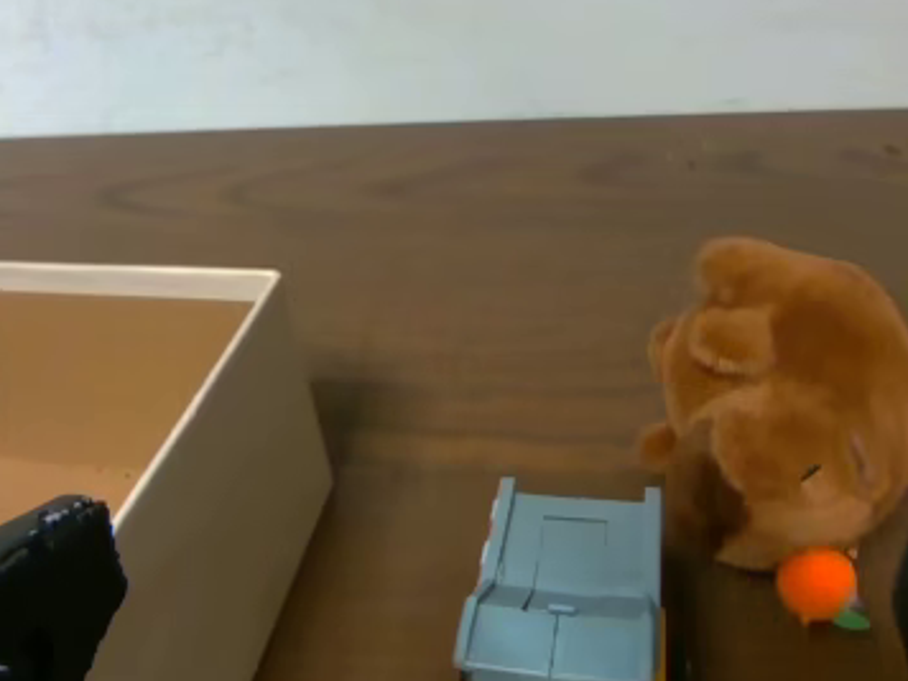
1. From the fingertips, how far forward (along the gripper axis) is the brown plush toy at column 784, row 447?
Roughly 5.1 in
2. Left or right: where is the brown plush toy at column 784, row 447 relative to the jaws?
Right
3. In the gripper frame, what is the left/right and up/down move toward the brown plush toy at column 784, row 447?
Right 3.3 in; down 3.1 in
